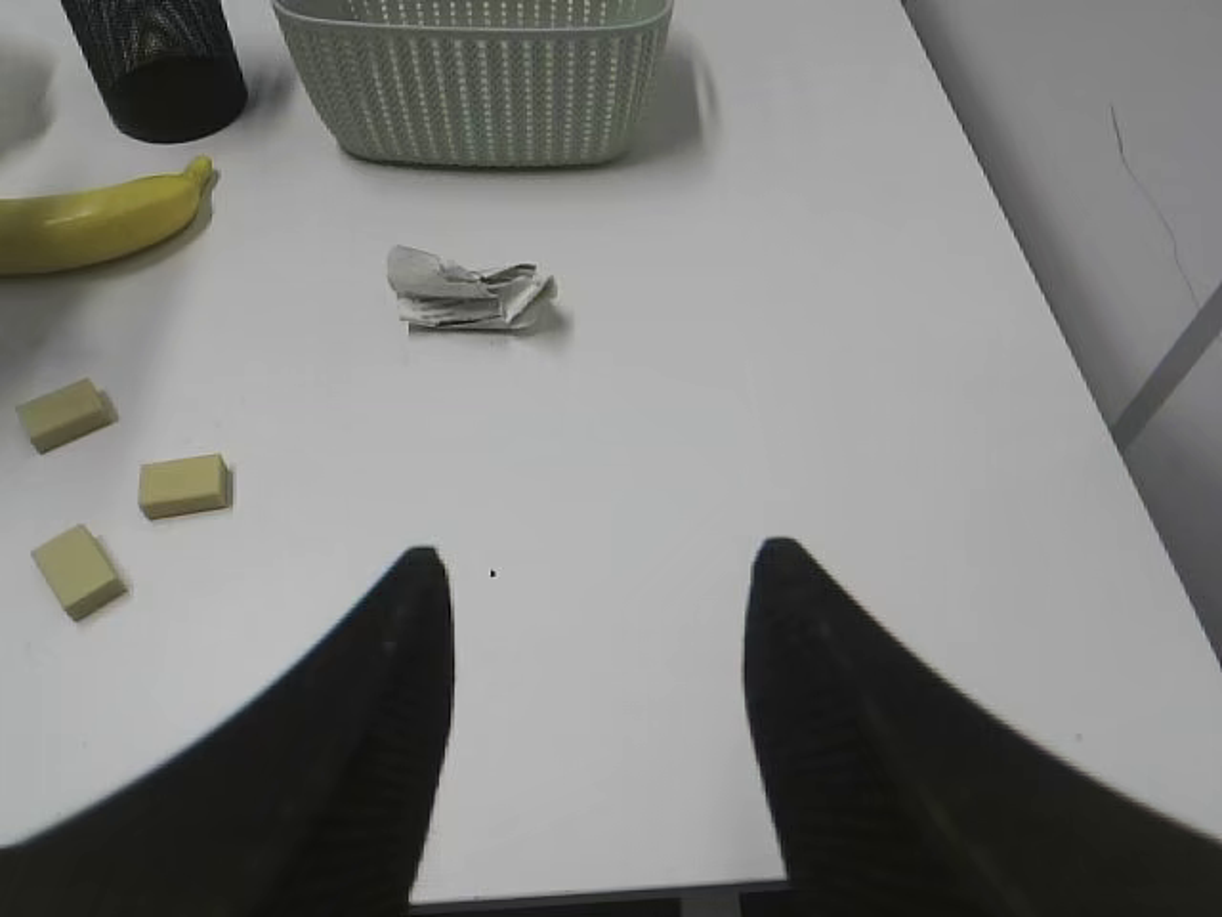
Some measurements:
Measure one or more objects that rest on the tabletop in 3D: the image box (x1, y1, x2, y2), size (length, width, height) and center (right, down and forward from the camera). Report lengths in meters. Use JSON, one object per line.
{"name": "crumpled gray cloth", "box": [388, 246, 558, 331], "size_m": [0.079, 0.029, 0.025], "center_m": [-0.065, -0.077, 0.437]}

